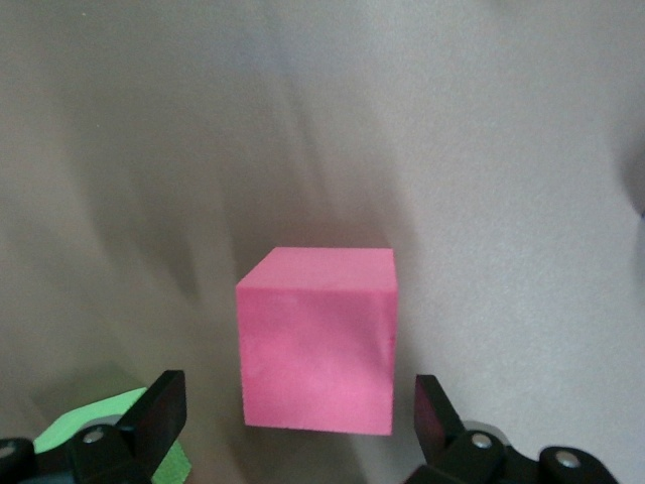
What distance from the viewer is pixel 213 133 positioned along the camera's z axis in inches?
7.39

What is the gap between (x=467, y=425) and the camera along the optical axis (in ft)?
0.65

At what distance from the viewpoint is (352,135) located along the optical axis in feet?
0.59

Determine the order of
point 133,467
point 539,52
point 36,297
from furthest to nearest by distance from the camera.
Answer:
point 36,297 → point 539,52 → point 133,467

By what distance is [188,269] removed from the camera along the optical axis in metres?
0.21

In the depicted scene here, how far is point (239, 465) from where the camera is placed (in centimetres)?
23.4

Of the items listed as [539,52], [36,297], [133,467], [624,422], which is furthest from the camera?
[36,297]

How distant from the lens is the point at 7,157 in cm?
20.3

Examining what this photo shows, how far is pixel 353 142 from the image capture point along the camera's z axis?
0.594 feet

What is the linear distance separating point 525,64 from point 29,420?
341 mm

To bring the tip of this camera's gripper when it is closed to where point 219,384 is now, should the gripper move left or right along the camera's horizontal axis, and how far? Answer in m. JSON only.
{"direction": "left", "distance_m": 0.050}

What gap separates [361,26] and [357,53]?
0.036 feet

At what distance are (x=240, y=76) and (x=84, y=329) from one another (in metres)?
0.17

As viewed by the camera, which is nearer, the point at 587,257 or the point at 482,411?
the point at 587,257

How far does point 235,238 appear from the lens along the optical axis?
20.0 cm

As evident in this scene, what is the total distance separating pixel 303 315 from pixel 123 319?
132 mm

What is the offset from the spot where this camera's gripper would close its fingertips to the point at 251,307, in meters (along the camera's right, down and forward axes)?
(-0.017, -0.040, -0.018)

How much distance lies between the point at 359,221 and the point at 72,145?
0.15m

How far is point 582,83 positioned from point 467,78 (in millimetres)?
48

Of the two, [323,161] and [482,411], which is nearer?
[323,161]

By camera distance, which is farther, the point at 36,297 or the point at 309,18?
the point at 36,297

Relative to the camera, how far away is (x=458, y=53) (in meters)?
0.17

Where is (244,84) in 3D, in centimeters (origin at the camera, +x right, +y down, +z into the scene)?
(-3.8, -7.5, 18.0)

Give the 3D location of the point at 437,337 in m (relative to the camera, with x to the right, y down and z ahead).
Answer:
(0.058, 0.047, 0.200)

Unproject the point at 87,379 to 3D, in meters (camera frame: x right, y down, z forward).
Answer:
(-0.143, 0.080, 0.233)

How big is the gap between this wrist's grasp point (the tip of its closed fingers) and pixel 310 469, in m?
0.10

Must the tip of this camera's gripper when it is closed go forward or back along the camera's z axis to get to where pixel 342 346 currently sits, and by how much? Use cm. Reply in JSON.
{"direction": "back", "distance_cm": 2.0}
